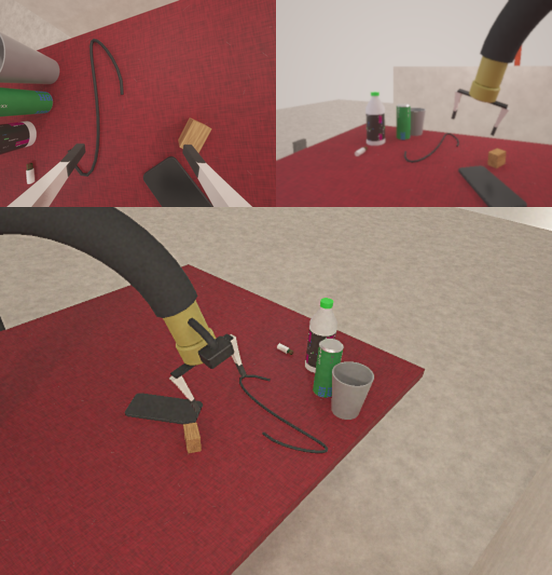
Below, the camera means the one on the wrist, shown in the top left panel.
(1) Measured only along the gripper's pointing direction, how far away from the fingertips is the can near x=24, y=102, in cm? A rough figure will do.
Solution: 11
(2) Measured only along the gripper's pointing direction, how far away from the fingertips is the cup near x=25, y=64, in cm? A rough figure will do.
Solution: 11
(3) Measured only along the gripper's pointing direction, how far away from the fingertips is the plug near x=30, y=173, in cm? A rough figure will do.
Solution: 13
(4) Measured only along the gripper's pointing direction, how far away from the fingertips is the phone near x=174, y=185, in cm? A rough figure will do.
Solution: 5
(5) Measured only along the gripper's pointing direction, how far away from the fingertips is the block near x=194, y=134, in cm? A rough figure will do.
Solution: 4
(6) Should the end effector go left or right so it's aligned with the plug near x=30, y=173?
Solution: left
